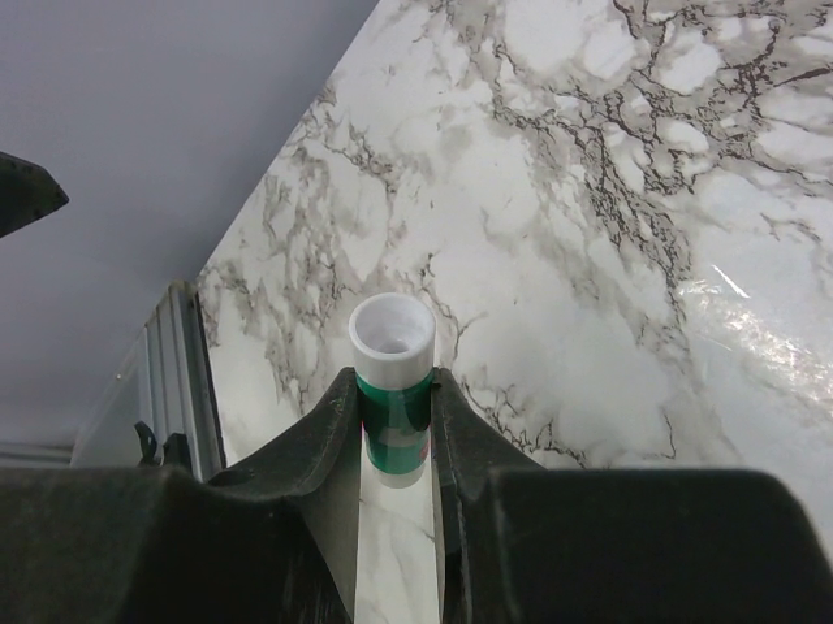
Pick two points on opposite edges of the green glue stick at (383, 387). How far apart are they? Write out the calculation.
True size ≈ 1.7 cm
Endpoints: (358, 387), (430, 387)
Size in pixels = 430 - 358 = 72 px
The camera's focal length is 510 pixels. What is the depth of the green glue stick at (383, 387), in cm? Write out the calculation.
Depth = focal length × true size / size in pixels = 510 × 1.7 / 72 = 12.0 cm
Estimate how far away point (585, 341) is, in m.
0.20
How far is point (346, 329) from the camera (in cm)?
31.6
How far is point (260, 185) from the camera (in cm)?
47.2
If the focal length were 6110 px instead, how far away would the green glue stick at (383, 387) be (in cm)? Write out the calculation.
Depth = focal length × true size / size in pixels = 6110 × 1.7 / 72 = 144.3 cm
